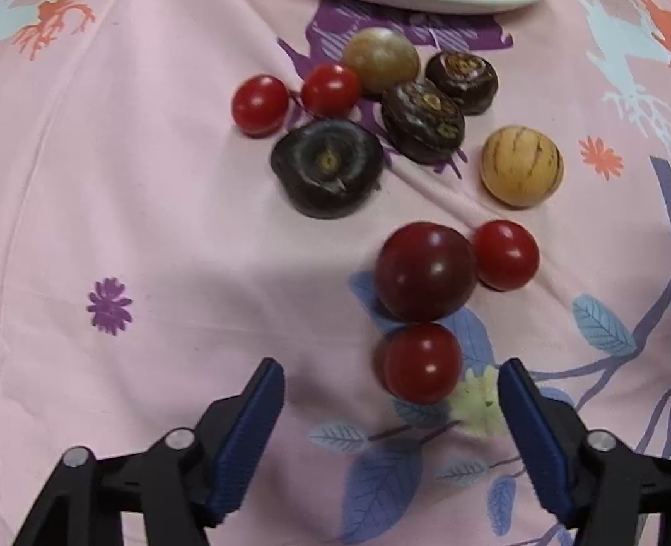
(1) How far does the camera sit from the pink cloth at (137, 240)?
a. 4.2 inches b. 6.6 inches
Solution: b. 6.6 inches
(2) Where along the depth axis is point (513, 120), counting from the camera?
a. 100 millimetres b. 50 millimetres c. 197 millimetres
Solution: c. 197 millimetres
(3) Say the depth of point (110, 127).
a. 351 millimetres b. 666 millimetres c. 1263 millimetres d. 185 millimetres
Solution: d. 185 millimetres
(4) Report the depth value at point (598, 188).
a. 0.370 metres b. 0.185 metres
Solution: b. 0.185 metres
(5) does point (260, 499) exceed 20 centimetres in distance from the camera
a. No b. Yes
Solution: a. No
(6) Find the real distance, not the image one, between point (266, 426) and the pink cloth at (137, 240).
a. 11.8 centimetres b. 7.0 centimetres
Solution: a. 11.8 centimetres
